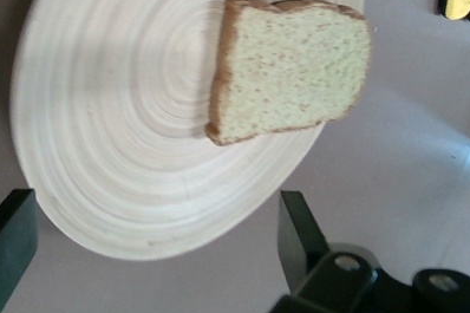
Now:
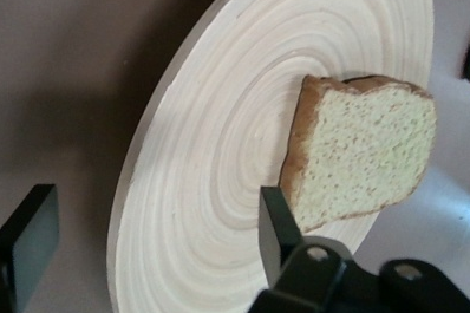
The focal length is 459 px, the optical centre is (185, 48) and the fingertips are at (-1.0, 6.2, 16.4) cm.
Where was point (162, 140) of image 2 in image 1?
[60, 41]
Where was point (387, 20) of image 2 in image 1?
out of view
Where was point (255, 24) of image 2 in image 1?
out of view
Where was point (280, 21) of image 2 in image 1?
out of view
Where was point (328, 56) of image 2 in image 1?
out of view
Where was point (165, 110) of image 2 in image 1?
[54, 15]
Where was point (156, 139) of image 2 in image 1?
[51, 40]
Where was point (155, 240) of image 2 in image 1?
[69, 132]
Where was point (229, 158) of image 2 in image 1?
[149, 69]
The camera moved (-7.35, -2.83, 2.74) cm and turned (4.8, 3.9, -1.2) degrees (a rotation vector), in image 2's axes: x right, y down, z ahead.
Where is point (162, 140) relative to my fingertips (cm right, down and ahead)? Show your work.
In image 1: (60, 41)
Lens distortion: small
Corrected for the turn = (60, 41) rotated by (-4.8, -3.9, 1.2) degrees = (25, 77)
Parallax in x = 25 - 162 = -137 px
Pixels from centre = 25 - 185 = -160 px
Depth = (focal length * move right - pixels from centre * move ahead) / parallax = (459 * (-7.35) - (-160) * 2.74) / (-137) = (-3373.65 - (-438.4)) / (-137) = -2935.25 / (-137) = 21.4 cm
Right of the camera = (x - centre x) * depth / focal length = (162 - 185) * 21.4 / 459 = -1.1 cm
Down from the camera = (y - centre y) * depth / focal length = (140 - 48) * 21.4 / 459 = 4.3 cm
Offset = (right, down, depth) - fingertips = (-1.1, 4.3, 21.4) - (-1.0, 6.2, 16.4) = (-0.1, -1.9, 5.0) cm
Between the fingers? no
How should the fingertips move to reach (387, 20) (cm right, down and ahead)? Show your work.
In image 1: out of view, so can't triangulate
Depth: about 33.3 cm
Right of the camera: about 14.8 cm
Down from the camera: about -2.1 cm
Offset = (right, down, depth) - fingertips = (14.8, -2.1, 33.3) - (-1.0, 6.2, 16.4) = (15.8, -8.3, 16.9) cm
Between the fingers? no
